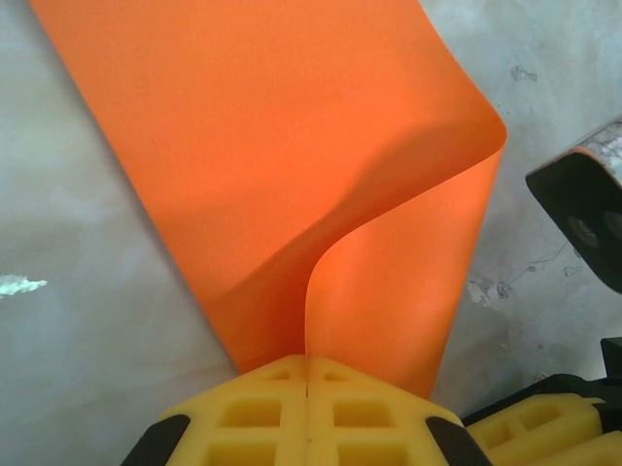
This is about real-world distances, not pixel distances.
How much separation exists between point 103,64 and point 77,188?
0.086 feet

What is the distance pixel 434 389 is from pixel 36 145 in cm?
12.1

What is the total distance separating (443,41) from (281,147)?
0.070m

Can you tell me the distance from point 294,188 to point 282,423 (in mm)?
54

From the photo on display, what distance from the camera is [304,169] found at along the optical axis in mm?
97

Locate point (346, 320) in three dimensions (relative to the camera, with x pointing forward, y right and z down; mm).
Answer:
(96, 10, 21)

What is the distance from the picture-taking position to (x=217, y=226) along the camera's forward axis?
3.42 inches

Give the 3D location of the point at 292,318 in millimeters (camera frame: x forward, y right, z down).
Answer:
(94, -3, 20)

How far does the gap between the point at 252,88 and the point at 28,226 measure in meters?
0.056

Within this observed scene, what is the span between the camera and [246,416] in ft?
0.236

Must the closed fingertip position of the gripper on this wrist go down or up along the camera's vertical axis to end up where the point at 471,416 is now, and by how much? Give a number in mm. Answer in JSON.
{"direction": "down", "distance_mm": 21}

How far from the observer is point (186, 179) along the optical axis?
84mm

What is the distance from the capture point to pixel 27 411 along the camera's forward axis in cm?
7.3

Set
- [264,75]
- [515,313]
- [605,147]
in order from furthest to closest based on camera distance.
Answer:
[515,313]
[264,75]
[605,147]

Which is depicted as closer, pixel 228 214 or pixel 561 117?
pixel 228 214

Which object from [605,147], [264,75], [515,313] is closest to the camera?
[605,147]

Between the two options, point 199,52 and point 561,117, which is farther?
point 561,117

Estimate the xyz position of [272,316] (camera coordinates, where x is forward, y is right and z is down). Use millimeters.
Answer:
(92, -8, 19)

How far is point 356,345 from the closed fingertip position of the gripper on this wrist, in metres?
0.014

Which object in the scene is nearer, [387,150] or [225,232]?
[225,232]

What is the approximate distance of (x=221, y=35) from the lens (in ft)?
0.290

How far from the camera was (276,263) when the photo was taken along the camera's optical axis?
0.093m

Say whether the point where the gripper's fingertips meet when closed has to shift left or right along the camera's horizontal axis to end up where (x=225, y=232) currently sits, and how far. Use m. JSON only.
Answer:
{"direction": "left", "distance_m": 0.019}

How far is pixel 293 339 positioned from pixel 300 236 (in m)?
0.025

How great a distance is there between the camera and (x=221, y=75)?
3.47 inches

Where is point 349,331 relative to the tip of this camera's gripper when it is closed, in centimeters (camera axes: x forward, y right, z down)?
(0.2, 1.0, -1.0)

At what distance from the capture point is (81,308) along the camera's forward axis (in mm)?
77
